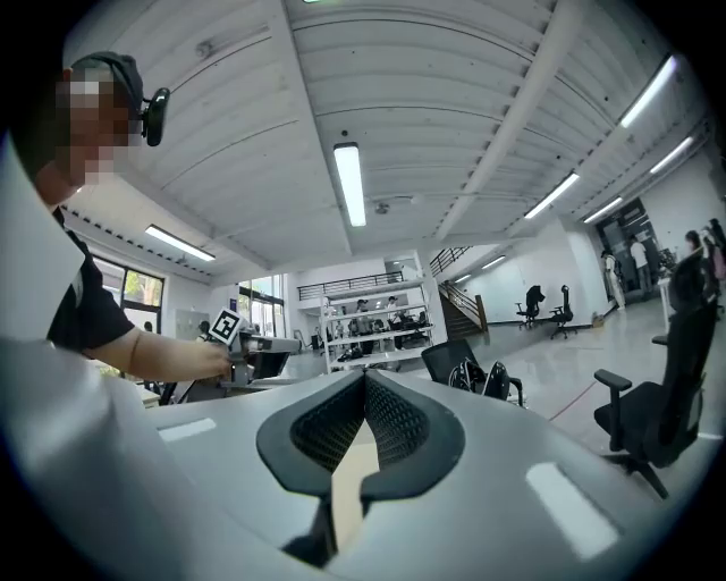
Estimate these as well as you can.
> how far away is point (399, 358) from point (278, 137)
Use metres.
3.20
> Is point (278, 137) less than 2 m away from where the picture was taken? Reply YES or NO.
YES.
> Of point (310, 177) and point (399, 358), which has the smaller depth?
point (310, 177)
